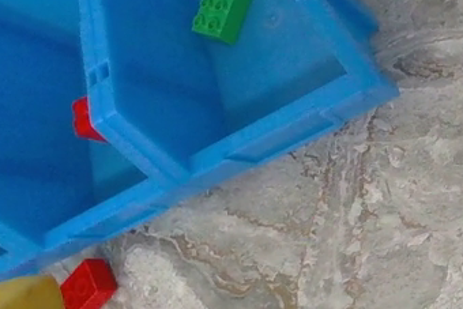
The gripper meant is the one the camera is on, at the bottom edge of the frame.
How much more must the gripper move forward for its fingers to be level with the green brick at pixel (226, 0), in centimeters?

33.8 cm

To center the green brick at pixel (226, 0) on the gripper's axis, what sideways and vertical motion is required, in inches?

2.3 in to the left, 1.4 in down

